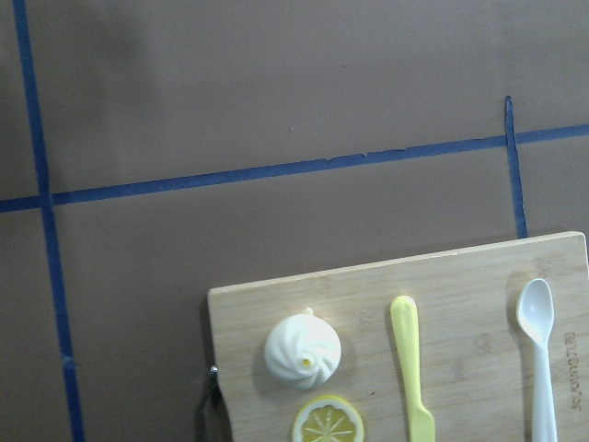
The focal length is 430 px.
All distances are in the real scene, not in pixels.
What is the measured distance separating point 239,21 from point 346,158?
0.475ft

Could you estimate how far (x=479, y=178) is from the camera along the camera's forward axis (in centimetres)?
37.6

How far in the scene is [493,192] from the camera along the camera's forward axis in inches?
14.85

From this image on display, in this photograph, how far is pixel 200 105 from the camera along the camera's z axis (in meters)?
0.35

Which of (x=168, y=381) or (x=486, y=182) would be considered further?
(x=486, y=182)

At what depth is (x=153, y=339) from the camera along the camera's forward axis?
35.2 cm

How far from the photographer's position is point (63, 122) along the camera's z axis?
344 millimetres

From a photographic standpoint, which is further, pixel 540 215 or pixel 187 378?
pixel 540 215

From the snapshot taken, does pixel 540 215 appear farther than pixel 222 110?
Yes

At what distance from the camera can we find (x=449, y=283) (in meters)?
0.36

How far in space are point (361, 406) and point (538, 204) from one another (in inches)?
9.30

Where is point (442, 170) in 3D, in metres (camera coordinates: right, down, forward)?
(0.128, -0.046, 0.373)

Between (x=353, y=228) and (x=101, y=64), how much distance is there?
0.25 metres

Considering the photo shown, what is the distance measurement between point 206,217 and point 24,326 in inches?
6.65

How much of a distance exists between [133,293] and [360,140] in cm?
22.8

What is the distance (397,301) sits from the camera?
13.92 inches

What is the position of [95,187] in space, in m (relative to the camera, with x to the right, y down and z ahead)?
(-0.162, -0.029, 0.347)

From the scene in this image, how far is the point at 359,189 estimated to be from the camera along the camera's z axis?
1.201ft

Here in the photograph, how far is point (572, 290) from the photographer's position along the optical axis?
1.237 ft

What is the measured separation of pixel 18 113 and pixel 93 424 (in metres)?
0.26

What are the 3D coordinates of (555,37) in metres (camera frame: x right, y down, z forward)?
(0.234, -0.168, 0.383)
